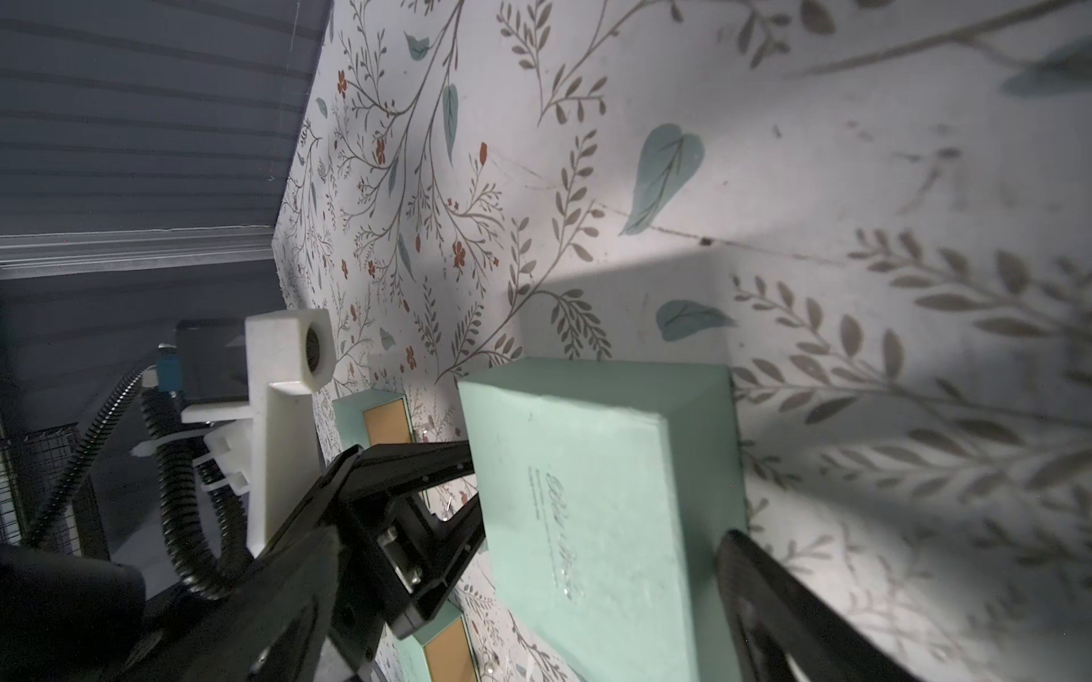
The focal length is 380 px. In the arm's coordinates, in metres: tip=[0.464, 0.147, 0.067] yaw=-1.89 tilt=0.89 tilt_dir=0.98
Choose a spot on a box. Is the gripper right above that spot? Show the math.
Box: at (604, 448)
Going straight down, the gripper lands at: (586, 515)
Offset right in the picture ≈ 0.005 m
Offset up in the picture ≈ 0.022 m
Picture right, in the arm's axes = (cos(yaw), sin(yaw)) = (cos(-1.89), sin(-1.89)) = (-0.314, -0.949)
Picture up, in the arm's axes = (-sin(yaw), cos(yaw)) = (0.949, -0.314)
Move = offset right × picture right + offset up × picture up = 0.005 × (-0.314, -0.949) + 0.022 × (0.949, -0.314) = (0.019, -0.012) m
New position = tip + move = (0.464, 0.147) + (0.019, -0.012) = (0.483, 0.135) m
Length of the move = √(0.019² + (-0.012)²) = 0.022 m
Lined up (within 0.02 m)? 0.022 ≥ 0.02, so no
